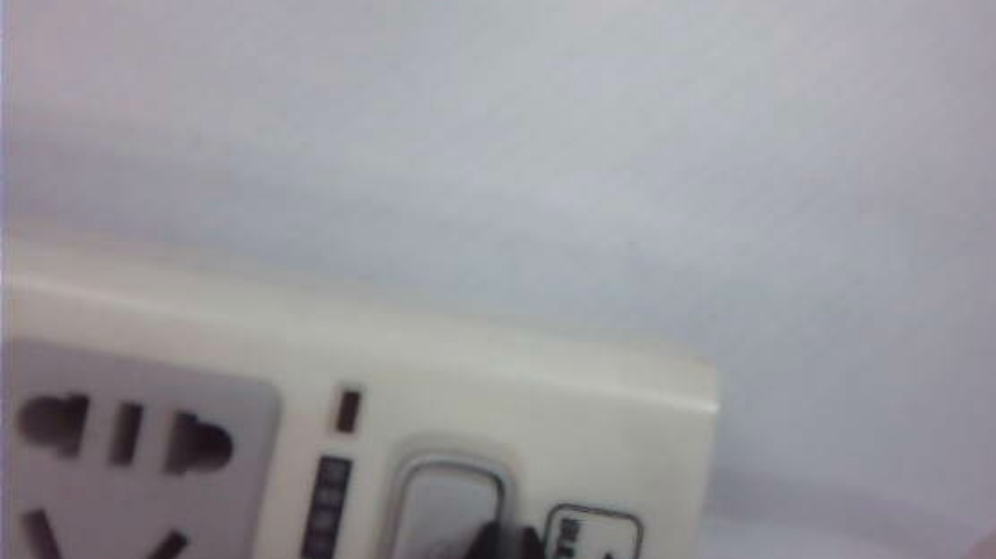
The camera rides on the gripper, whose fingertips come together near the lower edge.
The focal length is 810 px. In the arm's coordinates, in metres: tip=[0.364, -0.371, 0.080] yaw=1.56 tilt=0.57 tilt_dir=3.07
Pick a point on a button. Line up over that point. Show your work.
Button: pixel (452, 498)
Where the gripper would land: (512, 518)
Gap right in the picture ≈ -0.007 m
Gap up in the picture ≈ 0.003 m
Picture right, in the arm's axes = (cos(yaw), sin(yaw)) = (cos(1.56), sin(1.56)) = (0.011, 1.000)
Picture up, in the arm's axes = (-sin(yaw), cos(yaw)) = (-1.000, 0.011)
Move = gap right · picture right + gap up · picture up = -0.007 · (0.011, 1.000) + 0.003 · (-1.000, 0.011) = (-0.003, -0.007) m
New position = tip + move = (0.364, -0.371) + (-0.003, -0.007) = (0.361, -0.378) m
Length of the move = √((-0.003)² + (-0.007)²) = 0.008 m
Lined up before moving (within 0.02 m)? 0.008 < 0.02, so yes
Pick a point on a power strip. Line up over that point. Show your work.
Power strip: pixel (248, 459)
Where the gripper would land: (512, 518)
Gap right in the picture ≈ -0.032 m
Gap up in the picture ≈ 0.008 m
Picture right, in the arm's axes = (cos(yaw), sin(yaw)) = (cos(1.56), sin(1.56)) = (0.011, 1.000)
Picture up, in the arm's axes = (-sin(yaw), cos(yaw)) = (-1.000, 0.011)
Move = gap right · picture right + gap up · picture up = -0.032 · (0.011, 1.000) + 0.008 · (-1.000, 0.011) = (-0.008, -0.032) m
New position = tip + move = (0.364, -0.371) + (-0.008, -0.032) = (0.356, -0.403) m
Length of the move = √((-0.008)² + (-0.032)²) = 0.033 m
Lined up before moving (within 0.02 m)? 0.033 ≥ 0.02, so no
